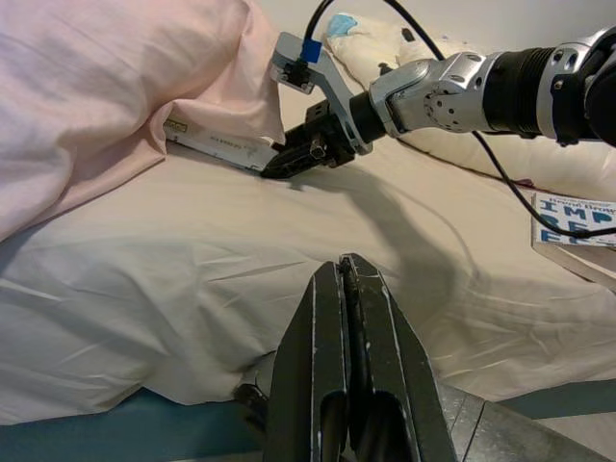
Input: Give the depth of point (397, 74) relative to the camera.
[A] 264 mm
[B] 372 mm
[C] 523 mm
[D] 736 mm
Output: B
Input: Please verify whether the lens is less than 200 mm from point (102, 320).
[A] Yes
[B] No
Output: B
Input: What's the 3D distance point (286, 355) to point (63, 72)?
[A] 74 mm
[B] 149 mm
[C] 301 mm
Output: C
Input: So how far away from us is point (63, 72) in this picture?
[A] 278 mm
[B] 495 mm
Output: A
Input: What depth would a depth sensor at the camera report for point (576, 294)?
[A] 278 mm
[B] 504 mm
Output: B
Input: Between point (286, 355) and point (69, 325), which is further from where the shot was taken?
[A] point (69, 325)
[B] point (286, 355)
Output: A
